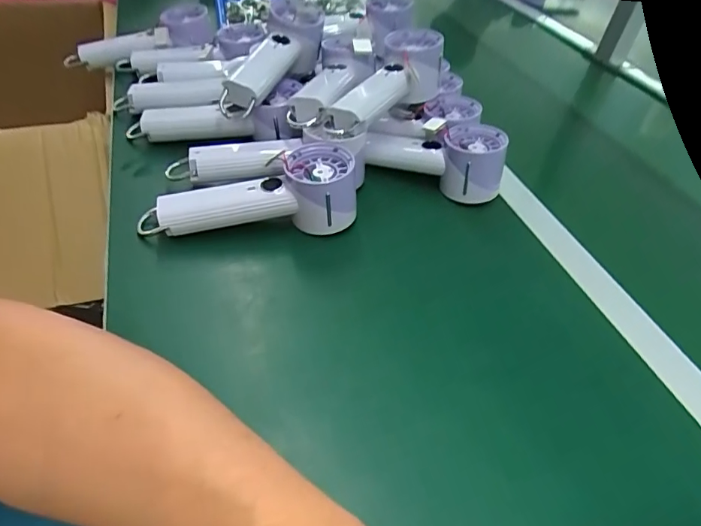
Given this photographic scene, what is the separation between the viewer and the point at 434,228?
1.561 feet

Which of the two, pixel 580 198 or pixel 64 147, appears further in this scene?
pixel 580 198

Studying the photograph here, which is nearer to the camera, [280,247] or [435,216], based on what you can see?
[280,247]

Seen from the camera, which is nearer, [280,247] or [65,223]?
[280,247]

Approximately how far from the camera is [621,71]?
879 mm

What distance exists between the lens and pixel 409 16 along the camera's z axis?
64.8cm

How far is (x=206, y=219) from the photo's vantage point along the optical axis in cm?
41.5

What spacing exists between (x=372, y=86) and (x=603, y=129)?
723 mm

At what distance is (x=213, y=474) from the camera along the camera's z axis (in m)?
0.216

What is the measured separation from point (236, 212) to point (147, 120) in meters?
0.187

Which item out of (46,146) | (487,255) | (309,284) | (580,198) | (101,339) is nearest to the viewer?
(101,339)

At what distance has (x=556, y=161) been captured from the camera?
106.6cm

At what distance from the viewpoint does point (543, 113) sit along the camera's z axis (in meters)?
1.117

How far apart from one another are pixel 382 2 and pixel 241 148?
0.310m

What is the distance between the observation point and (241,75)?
532 mm

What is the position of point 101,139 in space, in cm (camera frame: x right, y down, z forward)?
(-29.6, -14.7, 57.4)

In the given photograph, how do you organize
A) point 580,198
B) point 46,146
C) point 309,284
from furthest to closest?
1. point 580,198
2. point 46,146
3. point 309,284

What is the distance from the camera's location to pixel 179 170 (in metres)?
0.467

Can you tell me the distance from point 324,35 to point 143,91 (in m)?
0.214

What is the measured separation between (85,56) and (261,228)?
1.389ft

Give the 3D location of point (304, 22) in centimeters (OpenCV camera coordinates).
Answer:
(-4.9, -25.5, 51.2)

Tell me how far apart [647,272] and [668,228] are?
0.106 meters

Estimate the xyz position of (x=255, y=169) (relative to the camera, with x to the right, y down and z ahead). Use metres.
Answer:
(-0.089, -0.087, 0.448)
